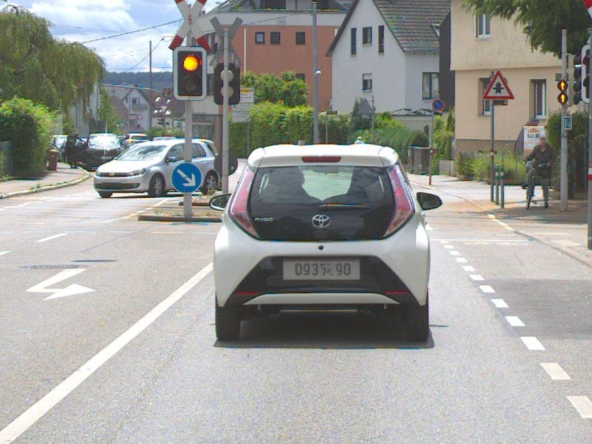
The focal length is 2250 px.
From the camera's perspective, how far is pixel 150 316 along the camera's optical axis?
62.9 ft

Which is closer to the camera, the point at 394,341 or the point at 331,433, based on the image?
the point at 331,433

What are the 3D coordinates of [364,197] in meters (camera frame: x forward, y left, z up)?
(16.36, -0.50, 0.18)

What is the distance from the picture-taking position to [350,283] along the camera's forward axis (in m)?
16.2

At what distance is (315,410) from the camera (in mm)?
12576

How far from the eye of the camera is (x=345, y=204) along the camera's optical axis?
644 inches

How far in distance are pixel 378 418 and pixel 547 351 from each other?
4.13m

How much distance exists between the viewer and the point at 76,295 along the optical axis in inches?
858

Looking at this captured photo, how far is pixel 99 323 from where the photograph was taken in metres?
18.5

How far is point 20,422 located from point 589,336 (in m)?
6.46

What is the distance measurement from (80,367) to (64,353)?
1018mm

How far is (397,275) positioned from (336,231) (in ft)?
1.77

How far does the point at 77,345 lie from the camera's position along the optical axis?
16473 millimetres

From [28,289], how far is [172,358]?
7741 mm

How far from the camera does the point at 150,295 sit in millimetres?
21852

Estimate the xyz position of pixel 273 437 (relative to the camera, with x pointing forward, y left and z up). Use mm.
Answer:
(11635, 118, -1101)

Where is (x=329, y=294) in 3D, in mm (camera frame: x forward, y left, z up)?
(16000, -239, -510)

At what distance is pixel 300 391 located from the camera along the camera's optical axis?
1347 centimetres

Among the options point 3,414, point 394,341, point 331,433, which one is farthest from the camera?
point 394,341

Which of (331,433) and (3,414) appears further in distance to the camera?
(3,414)

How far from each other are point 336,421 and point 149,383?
7.19ft

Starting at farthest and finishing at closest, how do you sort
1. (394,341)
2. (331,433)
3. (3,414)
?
(394,341), (3,414), (331,433)
